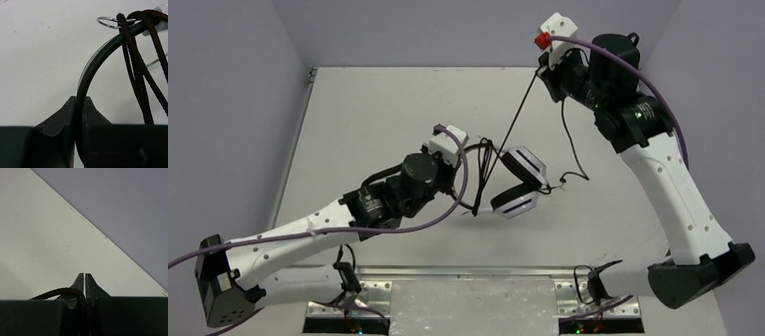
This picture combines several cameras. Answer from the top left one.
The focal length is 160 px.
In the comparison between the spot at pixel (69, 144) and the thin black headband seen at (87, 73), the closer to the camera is the spot at pixel (69, 144).
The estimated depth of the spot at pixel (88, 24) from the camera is 49.1 cm.
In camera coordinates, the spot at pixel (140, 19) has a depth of 12.5 cm.
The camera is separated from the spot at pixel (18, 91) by 42.3 cm.
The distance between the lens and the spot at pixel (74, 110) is 12.2 cm.
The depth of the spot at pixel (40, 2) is 53.5 cm.
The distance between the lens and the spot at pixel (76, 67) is 44.0 cm.
